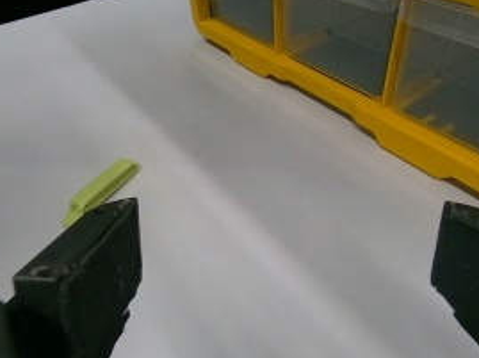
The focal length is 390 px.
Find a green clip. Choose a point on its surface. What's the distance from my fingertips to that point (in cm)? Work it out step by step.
Where the fingertips would meet: pixel (279, 213), depth: about 11.2 cm
Green clip: pixel (89, 196), depth: about 26.1 cm
Ahead = object depth - fingertip depth = 26.1 - 11.2 = 14.9 cm
Right of the fingertips: about -11.6 cm
Down from the fingertips: about -0.2 cm
Distance = sqrt(ahead^2 + right^2 + down^2) = sqrt(14.9^2 + (-11.6)^2 + (-0.2)^2) = 18.9 cm
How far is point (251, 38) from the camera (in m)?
0.38
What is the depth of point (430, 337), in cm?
18.5
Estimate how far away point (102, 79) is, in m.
0.40
